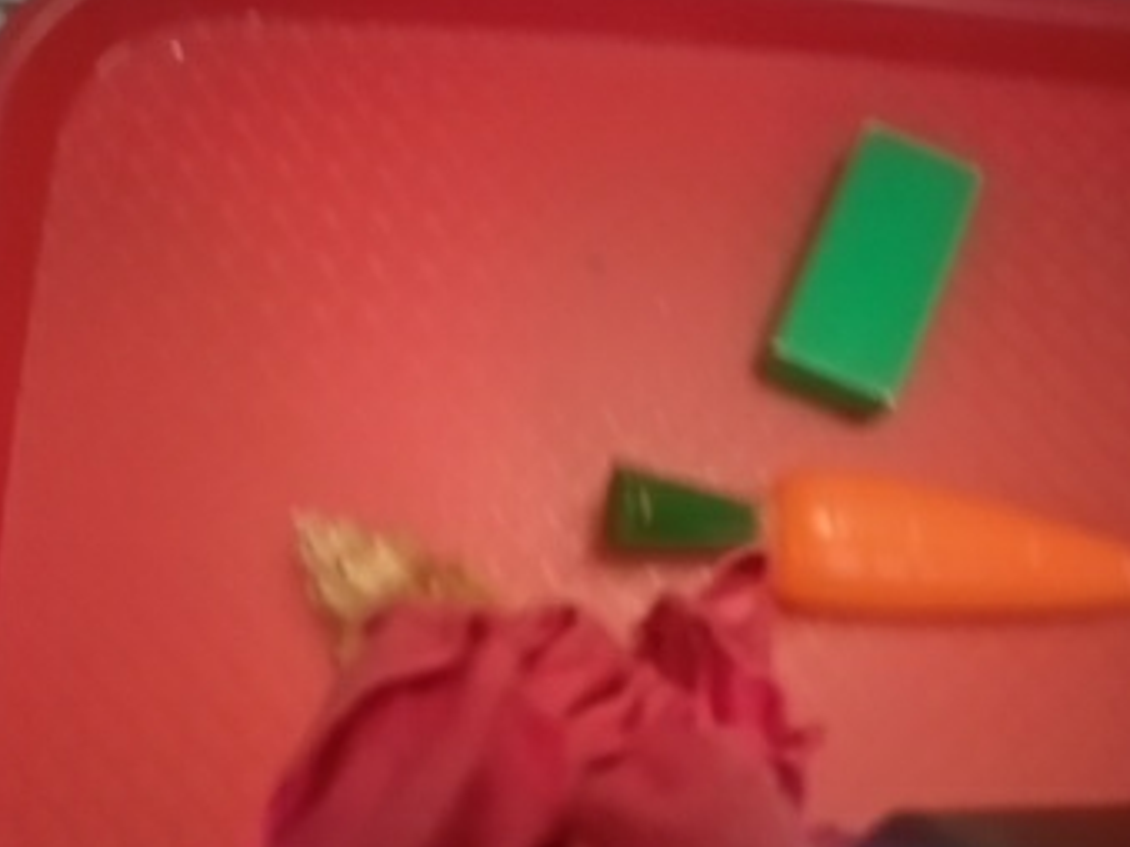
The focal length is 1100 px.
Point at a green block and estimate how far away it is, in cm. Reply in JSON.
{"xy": [868, 288], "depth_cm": 23.1}
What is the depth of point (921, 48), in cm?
25.2
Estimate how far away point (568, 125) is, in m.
0.249
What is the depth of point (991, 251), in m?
0.250
